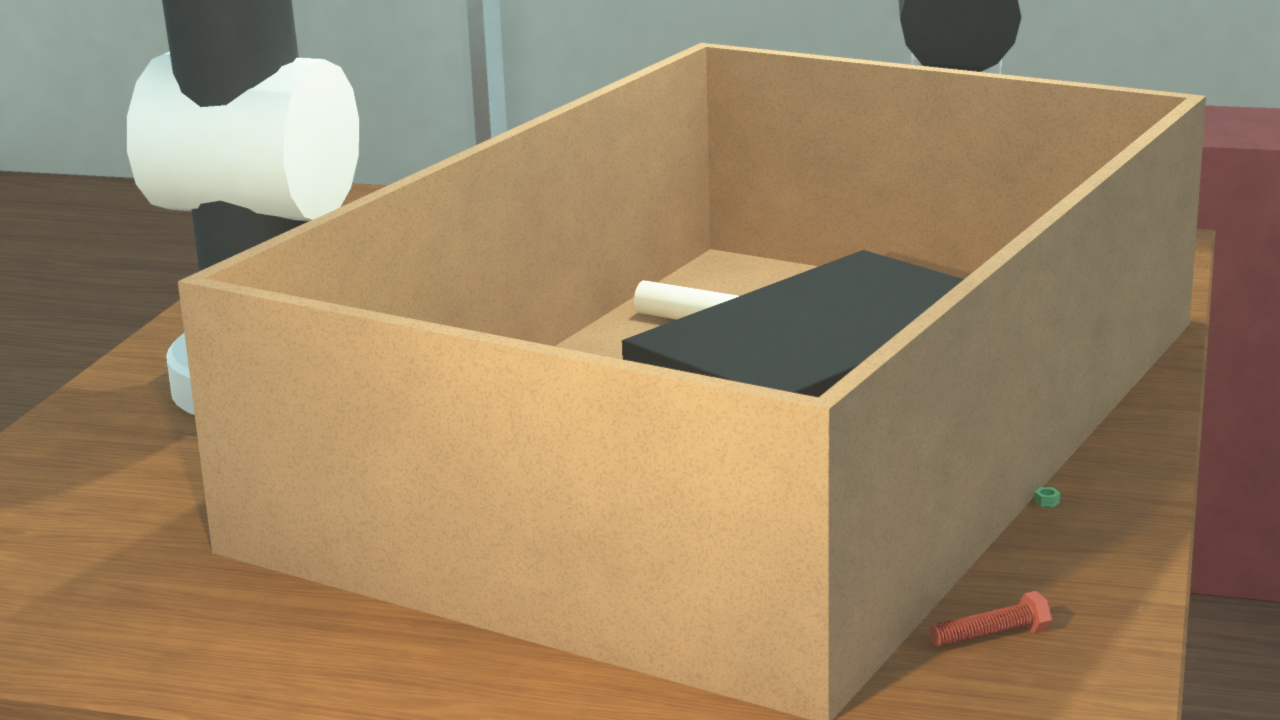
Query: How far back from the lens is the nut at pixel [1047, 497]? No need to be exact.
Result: 1.2 metres
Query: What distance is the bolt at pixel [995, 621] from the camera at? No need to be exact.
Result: 1.1 metres
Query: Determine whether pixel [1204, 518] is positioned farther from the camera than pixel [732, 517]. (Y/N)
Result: Y
